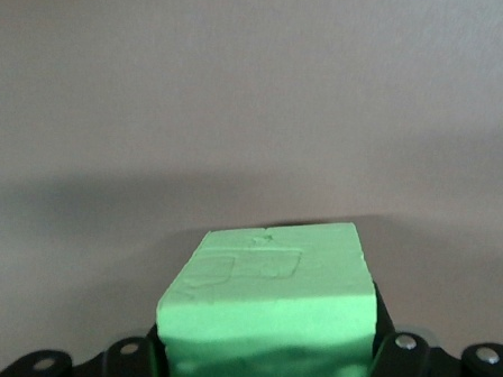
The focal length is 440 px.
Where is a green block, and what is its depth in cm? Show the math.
Location: (266, 314)
Endpoints: (157, 316), (375, 316)
Size in pixels = 375 - 157 = 218 px
Actual size ~ 5.8 cm
Distance from the camera = focal length * actual size / size in pixels = 440 * 5.8 / 218 = 11.7 cm
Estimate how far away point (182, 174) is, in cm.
20.8
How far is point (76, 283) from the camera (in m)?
0.218
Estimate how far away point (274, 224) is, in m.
0.208
